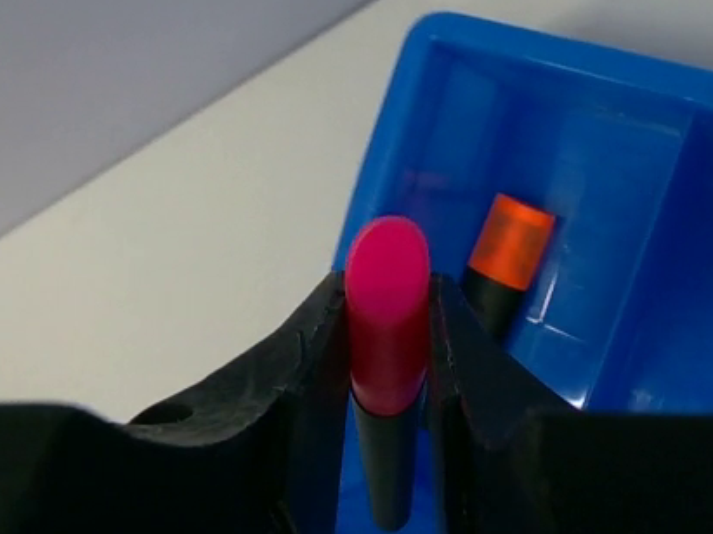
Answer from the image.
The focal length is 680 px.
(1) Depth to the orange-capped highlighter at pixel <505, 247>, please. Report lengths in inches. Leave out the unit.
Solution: 10.4
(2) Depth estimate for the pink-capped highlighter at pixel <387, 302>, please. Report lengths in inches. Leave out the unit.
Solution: 5.1
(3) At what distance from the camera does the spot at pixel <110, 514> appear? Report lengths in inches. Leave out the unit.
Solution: 1.8
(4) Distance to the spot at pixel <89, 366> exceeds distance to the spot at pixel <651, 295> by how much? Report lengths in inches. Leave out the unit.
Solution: 6.9
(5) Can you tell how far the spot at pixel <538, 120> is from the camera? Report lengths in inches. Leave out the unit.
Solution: 10.7
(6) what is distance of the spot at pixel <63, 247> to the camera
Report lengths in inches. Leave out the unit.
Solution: 17.2
